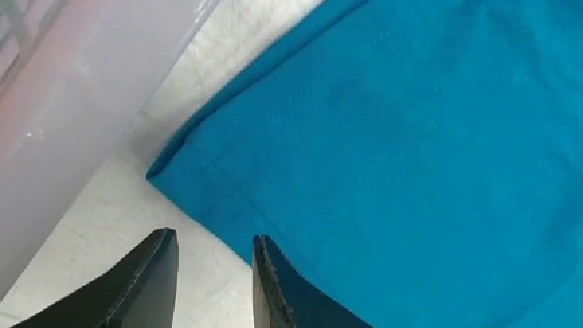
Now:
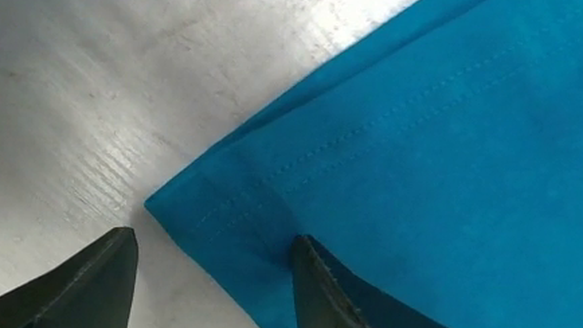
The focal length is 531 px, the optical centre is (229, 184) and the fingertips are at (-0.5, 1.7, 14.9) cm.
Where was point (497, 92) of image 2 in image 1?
[394, 55]
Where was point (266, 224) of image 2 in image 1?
[238, 174]
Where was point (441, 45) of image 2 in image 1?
[355, 23]
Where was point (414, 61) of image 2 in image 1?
[337, 37]
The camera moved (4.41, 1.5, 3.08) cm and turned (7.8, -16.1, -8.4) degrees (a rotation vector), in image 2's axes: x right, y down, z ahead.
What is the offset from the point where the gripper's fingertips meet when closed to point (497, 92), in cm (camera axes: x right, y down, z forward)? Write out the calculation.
In image 1: (394, 55)
Lens distortion: small
With the camera's turn undone = (394, 55) rotated by (-7.8, 16.1, 8.4) degrees = (587, 157)
Disparity in x = 587 - 497 = 90 px
Pixels from centre = 587 - 229 = 358 px
Depth = (focal length * move right - pixels from centre * move ahead) / disparity = (531 * 4.41 - 358 * 3.08) / 90 = (2341.71 - 1102.64) / 90 = 1239.07 / 90 = 13.8 cm
Right of the camera = (x - centre x) * depth / focal length = (497 - 229) * 13.8 / 531 = 7.0 cm
Down from the camera = (y - centre y) * depth / focal length = (92 - 184) * 13.8 / 531 = -2.4 cm
Offset = (right, down, depth) - fingertips = (7.0, -2.4, 13.8) - (-0.5, 1.7, 14.9) = (7.5, -4.1, -1.1) cm
If I closed now, would that point be between the fingertips? no
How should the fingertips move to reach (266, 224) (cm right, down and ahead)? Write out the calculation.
In image 1: (238, 174)
Lens distortion: small
With the camera's turn undone = (238, 174) rotated by (-7.8, 16.1, 8.4) degrees = (388, 261)
Disparity in x = 388 - 266 = 122 px
Pixels from centre = 388 - 229 = 159 px
Depth = (focal length * move right - pixels from centre * move ahead) / disparity = (531 * 4.41 - 159 * 3.08) / 122 = (2341.71 - 489.72) / 122 = 1851.99 / 122 = 15.2 cm
Right of the camera = (x - centre x) * depth / focal length = (266 - 229) * 15.2 / 531 = 1.1 cm
Down from the camera = (y - centre y) * depth / focal length = (224 - 184) * 15.2 / 531 = 1.1 cm
Offset = (right, down, depth) - fingertips = (1.1, 1.1, 15.2) - (-0.5, 1.7, 14.9) = (1.6, -0.6, 0.3) cm
If I closed now, would that point be between the fingertips? maybe
